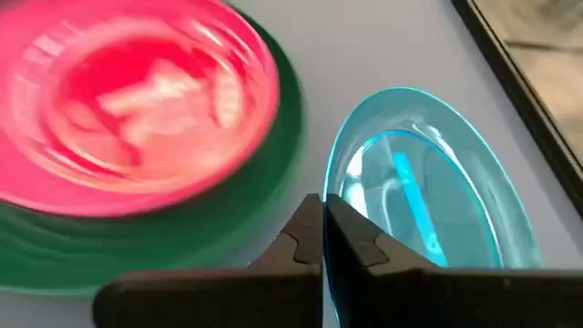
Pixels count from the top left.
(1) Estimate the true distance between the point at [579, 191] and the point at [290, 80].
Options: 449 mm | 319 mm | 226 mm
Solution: 319 mm
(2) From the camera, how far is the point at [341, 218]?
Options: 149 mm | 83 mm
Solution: 83 mm
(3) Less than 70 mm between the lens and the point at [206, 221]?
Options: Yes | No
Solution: No
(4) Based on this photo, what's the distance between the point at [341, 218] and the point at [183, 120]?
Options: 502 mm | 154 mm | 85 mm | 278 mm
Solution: 154 mm
